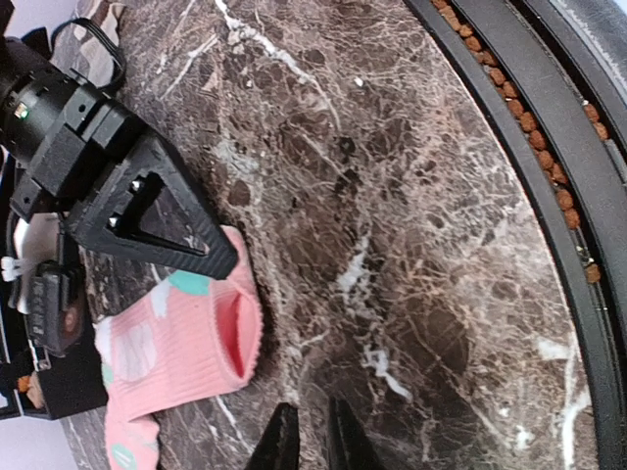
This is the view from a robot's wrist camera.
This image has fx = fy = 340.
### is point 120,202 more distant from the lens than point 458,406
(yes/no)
Yes.

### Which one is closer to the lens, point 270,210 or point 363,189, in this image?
Point 363,189.

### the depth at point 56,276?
144 mm.

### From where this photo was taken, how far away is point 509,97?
117 mm.

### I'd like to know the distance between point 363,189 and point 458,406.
105 mm.

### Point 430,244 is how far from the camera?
131 mm.

